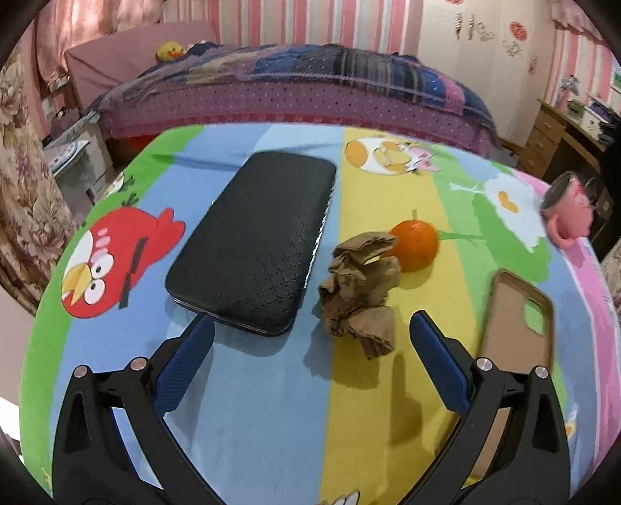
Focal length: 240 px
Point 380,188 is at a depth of 202 mm.
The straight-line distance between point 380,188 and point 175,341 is 190 mm.
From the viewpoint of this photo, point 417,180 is 211 mm away.
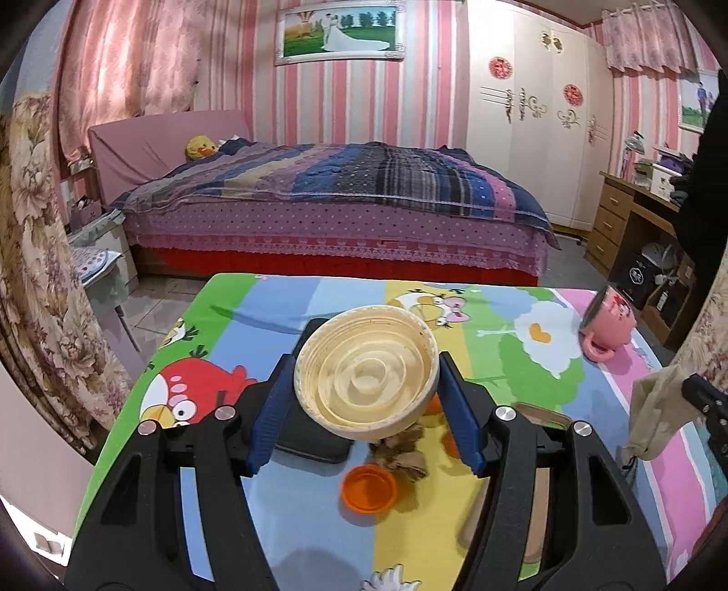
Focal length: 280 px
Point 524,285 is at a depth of 1037 mm.
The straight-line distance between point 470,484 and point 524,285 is 1062 mm.
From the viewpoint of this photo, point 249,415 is 71 mm away.
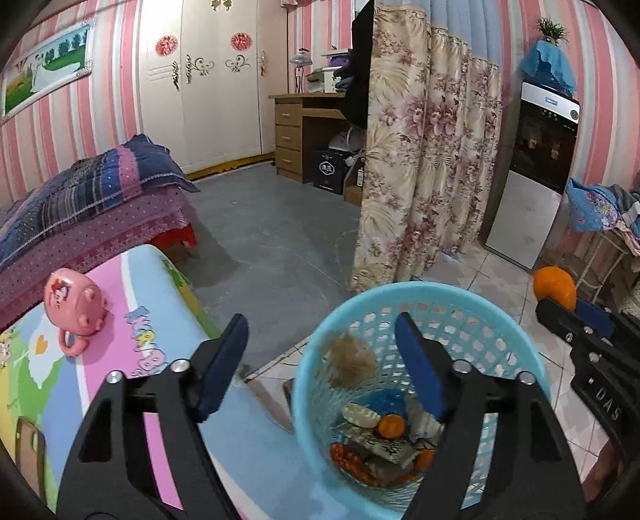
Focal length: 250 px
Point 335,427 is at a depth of 286 mm.
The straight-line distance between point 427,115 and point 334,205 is 1080 mm.
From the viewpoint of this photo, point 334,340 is 222 mm away.
